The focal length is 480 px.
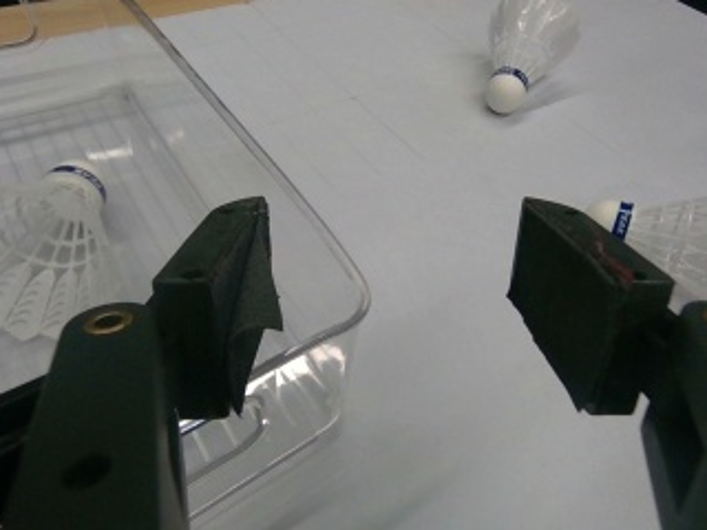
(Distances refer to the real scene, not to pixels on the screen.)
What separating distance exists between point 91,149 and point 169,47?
102mm

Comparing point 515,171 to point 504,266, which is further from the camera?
point 515,171

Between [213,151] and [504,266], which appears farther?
[213,151]

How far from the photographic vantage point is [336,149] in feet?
0.93

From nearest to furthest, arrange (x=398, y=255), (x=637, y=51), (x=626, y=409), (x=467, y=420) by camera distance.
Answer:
(x=626, y=409)
(x=467, y=420)
(x=398, y=255)
(x=637, y=51)

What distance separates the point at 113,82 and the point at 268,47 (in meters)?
0.11

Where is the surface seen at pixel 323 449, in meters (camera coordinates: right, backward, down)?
(-0.011, -0.174, 0.067)

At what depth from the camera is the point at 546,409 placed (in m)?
0.19

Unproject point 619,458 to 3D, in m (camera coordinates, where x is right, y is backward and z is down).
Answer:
(0.103, -0.181, 0.075)

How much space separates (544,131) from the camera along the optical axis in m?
0.32

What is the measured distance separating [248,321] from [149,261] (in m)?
0.15

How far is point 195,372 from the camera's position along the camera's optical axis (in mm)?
78

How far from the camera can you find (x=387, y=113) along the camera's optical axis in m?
0.31

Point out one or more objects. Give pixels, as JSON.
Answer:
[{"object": "tray", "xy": [277, 188]}]

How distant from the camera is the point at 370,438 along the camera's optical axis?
0.18m

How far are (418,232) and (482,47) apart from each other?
8.66 inches

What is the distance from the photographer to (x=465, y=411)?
0.616 ft

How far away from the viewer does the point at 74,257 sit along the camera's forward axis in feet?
0.70
